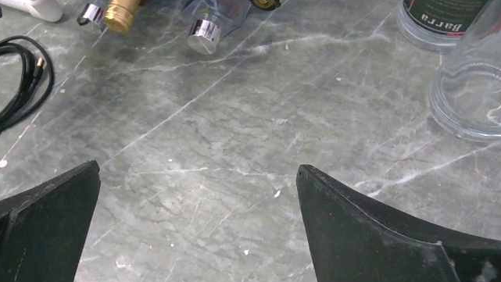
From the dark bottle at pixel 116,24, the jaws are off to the right as seen in the photo.
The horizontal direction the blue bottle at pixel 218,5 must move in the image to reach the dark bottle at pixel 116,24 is left.
